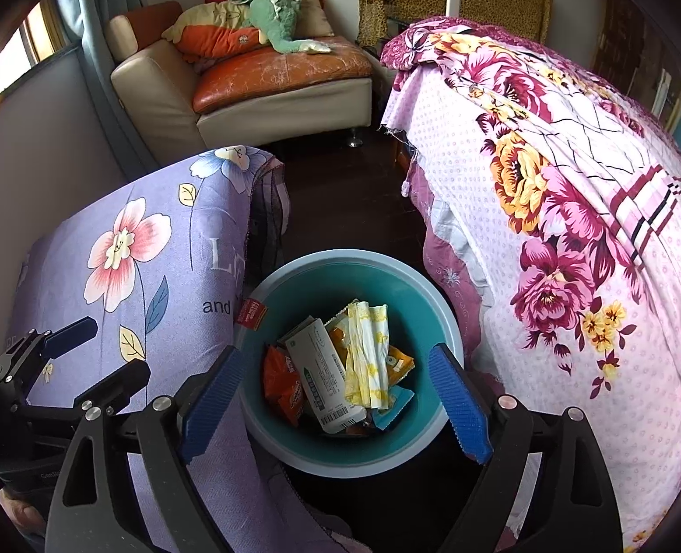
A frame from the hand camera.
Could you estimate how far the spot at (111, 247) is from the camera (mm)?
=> 266 millimeters
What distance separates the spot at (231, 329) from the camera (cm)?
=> 22.7 centimeters
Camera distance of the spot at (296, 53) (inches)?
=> 29.0 inches
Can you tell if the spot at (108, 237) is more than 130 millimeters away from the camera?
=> Yes
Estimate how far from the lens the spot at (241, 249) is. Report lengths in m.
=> 0.290 meters
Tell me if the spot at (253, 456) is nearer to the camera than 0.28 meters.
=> Yes
